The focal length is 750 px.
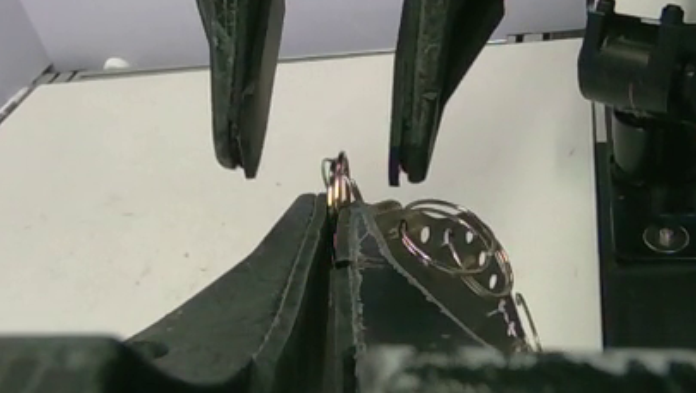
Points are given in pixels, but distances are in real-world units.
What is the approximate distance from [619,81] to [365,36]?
1.518ft

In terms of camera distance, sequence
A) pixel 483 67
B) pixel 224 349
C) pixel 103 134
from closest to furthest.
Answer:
pixel 224 349
pixel 483 67
pixel 103 134

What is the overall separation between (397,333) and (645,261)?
483 millimetres

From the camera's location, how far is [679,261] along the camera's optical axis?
0.513 meters

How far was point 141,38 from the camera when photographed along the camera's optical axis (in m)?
1.000

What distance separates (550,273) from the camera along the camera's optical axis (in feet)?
1.771

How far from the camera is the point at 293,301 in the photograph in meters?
0.094

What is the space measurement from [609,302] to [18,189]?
61.1cm

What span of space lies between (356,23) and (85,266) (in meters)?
0.433

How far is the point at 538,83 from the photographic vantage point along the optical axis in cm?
72.8

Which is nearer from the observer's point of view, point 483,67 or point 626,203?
point 626,203

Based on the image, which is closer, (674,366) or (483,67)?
(674,366)

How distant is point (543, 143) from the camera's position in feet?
2.156

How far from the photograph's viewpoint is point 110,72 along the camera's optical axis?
39.83 inches

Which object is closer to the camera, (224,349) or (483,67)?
(224,349)

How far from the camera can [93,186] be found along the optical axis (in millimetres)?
769

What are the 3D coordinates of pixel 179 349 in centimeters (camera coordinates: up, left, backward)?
(-1.5, 1.7, -7.5)

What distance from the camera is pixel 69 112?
2.994 feet

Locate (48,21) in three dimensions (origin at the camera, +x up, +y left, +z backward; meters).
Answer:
(0.244, 0.416, -1.021)

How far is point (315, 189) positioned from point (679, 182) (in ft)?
1.000

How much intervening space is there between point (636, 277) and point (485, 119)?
23.8 centimetres

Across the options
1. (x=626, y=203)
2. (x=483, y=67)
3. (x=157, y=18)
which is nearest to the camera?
(x=626, y=203)

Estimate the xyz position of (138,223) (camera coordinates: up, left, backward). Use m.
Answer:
(-0.024, 0.195, -0.702)
